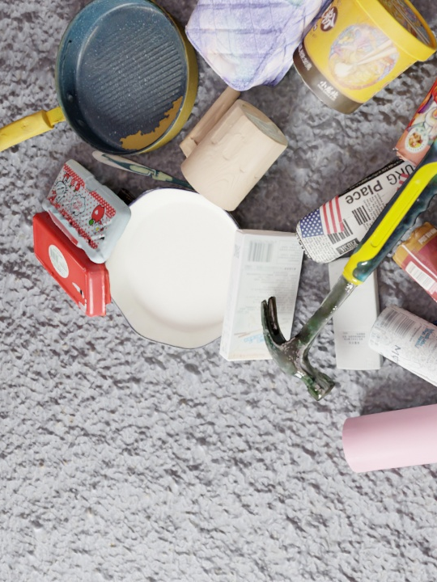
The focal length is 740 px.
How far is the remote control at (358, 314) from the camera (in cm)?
88.0
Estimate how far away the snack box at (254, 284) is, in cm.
89.2
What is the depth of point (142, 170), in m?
0.955
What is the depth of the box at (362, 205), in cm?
84.8
